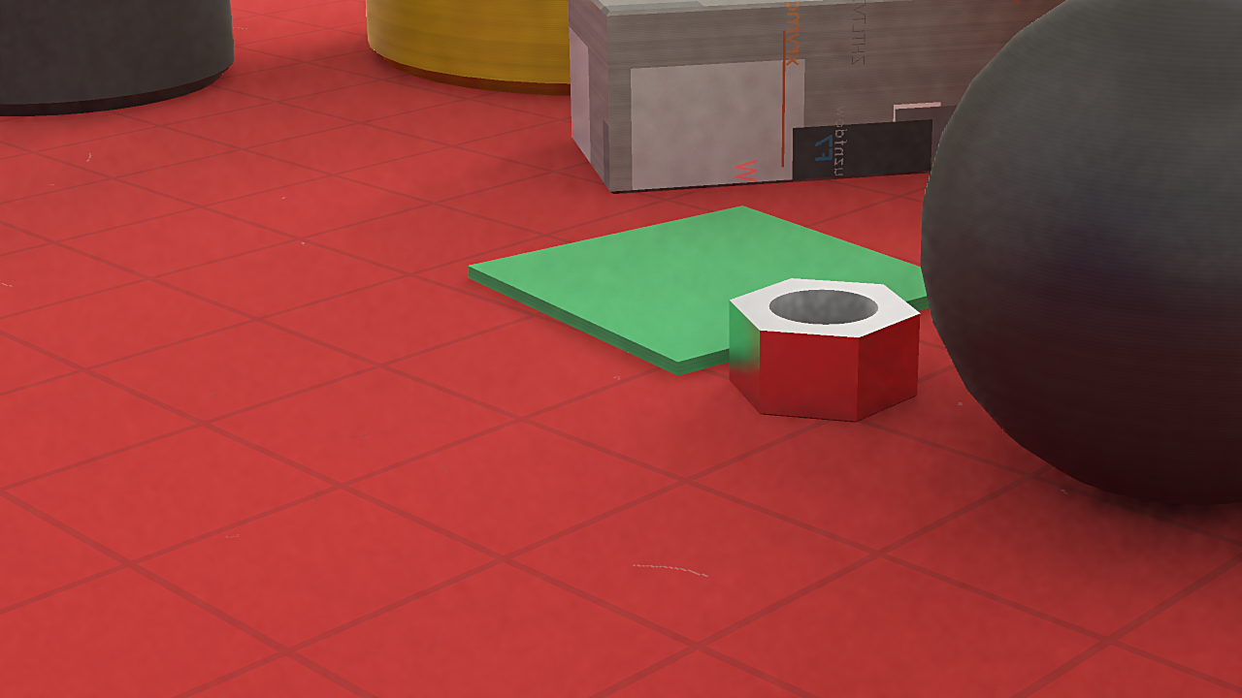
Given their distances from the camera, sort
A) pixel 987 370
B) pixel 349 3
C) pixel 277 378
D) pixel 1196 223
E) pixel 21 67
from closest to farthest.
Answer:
1. pixel 1196 223
2. pixel 987 370
3. pixel 277 378
4. pixel 21 67
5. pixel 349 3

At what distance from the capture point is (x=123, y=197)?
16.84 inches

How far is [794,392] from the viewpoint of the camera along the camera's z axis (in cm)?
30.3

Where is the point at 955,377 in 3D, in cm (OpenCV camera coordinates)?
(5.3, 0.5, 31.9)

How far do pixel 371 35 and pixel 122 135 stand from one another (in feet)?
0.307

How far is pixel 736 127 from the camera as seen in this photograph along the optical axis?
0.423 metres

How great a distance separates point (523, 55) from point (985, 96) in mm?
263

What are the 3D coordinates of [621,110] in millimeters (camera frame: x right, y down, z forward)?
(0, -49, 417)

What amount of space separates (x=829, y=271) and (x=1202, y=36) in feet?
0.423

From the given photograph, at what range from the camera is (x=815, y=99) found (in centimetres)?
42.4

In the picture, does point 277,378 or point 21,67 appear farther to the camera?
point 21,67

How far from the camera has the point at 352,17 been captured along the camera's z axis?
0.616m

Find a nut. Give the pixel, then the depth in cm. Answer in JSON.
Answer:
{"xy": [824, 355], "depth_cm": 30.0}

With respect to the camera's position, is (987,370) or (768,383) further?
(768,383)

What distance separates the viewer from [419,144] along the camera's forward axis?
1.529 feet

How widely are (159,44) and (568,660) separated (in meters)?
0.311

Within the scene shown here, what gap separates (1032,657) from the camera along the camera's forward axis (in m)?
0.234

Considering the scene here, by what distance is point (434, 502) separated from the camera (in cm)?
27.7
